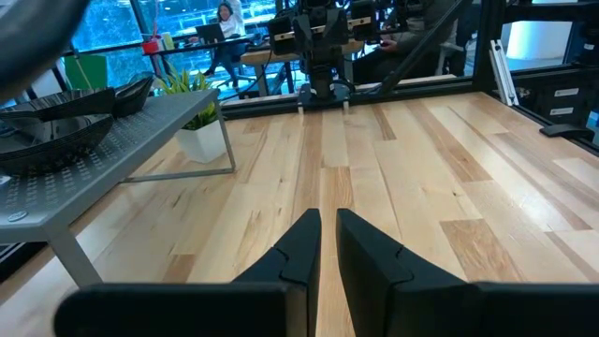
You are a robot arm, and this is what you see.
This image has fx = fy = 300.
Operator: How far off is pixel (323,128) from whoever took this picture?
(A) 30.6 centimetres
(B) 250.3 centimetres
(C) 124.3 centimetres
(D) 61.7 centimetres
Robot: (D)
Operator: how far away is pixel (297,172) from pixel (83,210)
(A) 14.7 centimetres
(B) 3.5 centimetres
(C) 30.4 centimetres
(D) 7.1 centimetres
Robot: (C)
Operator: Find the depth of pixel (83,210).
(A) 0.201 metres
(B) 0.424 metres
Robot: (A)
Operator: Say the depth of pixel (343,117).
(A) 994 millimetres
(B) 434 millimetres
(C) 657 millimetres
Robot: (C)
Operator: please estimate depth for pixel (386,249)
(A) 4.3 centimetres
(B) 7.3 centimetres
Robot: (B)
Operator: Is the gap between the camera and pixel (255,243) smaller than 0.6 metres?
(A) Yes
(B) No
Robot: (A)
